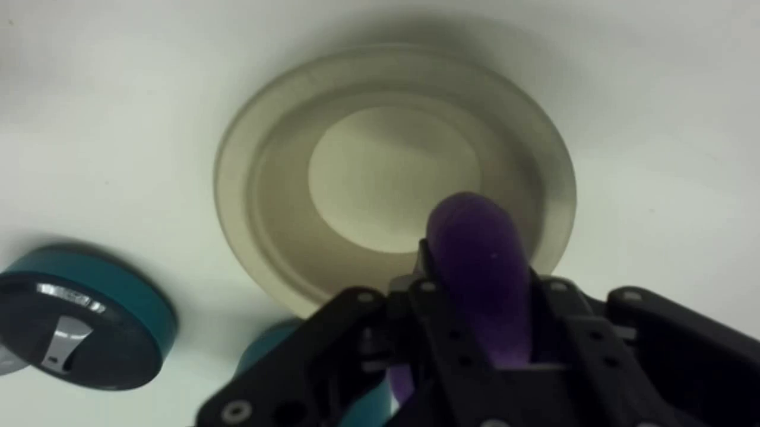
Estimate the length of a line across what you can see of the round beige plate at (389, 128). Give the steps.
True size ≈ 14.6 cm
Edges: (217, 203), (561, 141)
Apparent size = sqrt((561 - 217)^2 + (203 - 141)^2) = 350 px
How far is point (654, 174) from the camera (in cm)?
20.8
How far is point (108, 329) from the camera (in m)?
0.264
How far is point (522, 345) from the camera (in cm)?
13.3
